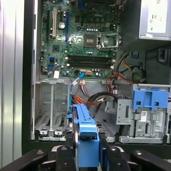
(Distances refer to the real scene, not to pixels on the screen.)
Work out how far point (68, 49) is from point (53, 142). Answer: approx. 28.5 cm
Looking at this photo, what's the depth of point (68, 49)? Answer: approx. 45.4 cm
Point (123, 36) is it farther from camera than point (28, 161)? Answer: yes
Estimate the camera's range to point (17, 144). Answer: approx. 47.0 cm
